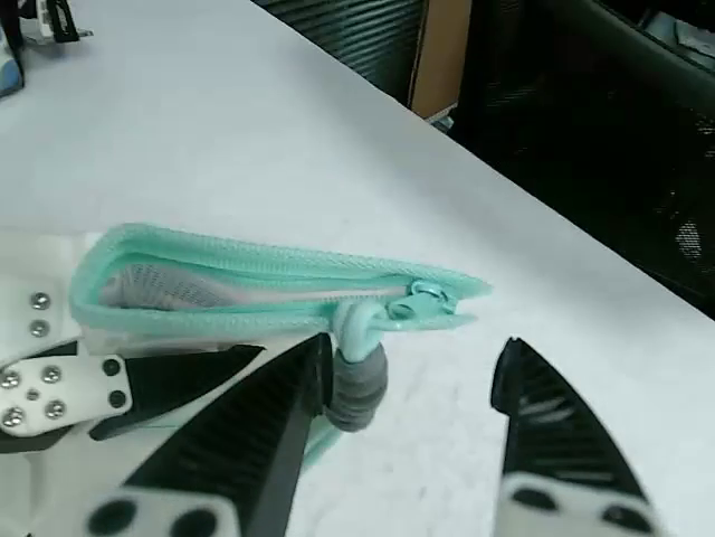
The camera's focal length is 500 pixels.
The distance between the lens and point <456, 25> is 1194 mm.
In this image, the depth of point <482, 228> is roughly 501 mm.
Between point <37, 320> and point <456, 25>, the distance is 1231 mm.
